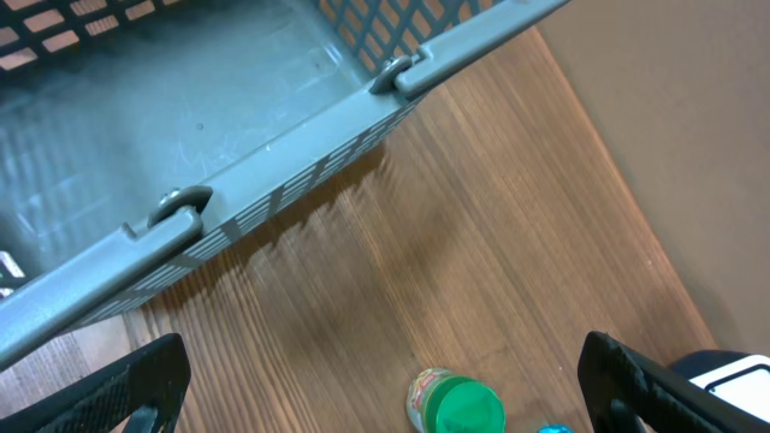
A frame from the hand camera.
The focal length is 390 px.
**Between the grey plastic basket at column 218, row 98 and the image centre, which has the larger pixel x-coordinate, the centre or the object?**
the centre

**From the camera's perspective, if the gripper moves sideways to knock the green lid aside, is the gripper side farthest from the green lid its right or left?**
left

